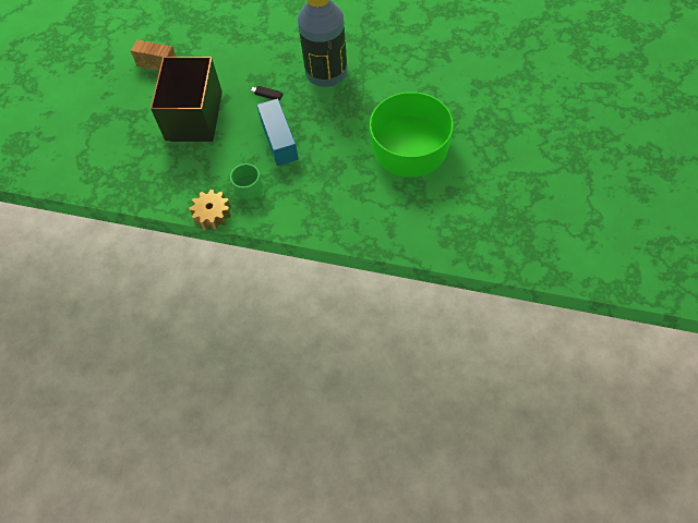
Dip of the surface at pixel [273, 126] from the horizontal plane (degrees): 1 degree
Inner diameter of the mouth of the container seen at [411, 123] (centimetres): 10.5 centimeters
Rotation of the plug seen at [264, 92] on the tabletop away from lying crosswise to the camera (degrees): 20 degrees
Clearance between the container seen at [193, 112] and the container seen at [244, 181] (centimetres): 7.8 centimeters
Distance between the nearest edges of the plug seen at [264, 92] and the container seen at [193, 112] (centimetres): 4.3 centimeters
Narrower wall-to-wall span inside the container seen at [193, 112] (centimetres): 6.6 centimeters
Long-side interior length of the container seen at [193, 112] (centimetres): 8.9 centimeters
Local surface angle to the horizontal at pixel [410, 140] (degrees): 0 degrees
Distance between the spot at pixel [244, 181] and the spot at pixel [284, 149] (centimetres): 6.9 centimeters
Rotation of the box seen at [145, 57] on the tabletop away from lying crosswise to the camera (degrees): 16 degrees
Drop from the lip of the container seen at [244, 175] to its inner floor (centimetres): 2.6 centimeters
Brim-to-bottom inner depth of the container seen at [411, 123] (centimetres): 4.5 centimeters
